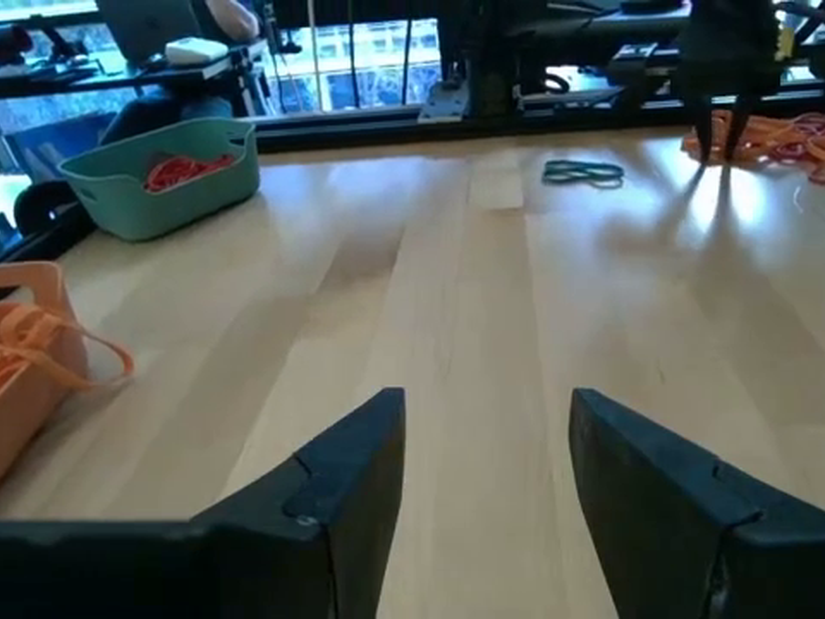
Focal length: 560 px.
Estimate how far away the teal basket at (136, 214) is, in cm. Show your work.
True size ≈ 14.3 cm
Opposite edges: (85, 206), (256, 152)
Size in pixels = √((256 - 85)² + (206 - 152)²) = 179 px
Depth = focal length × true size / size in pixels = 560 × 14.3 / 179 = 44.7 cm
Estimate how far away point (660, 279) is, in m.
0.33
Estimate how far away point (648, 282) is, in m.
0.33
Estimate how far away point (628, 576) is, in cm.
8.1
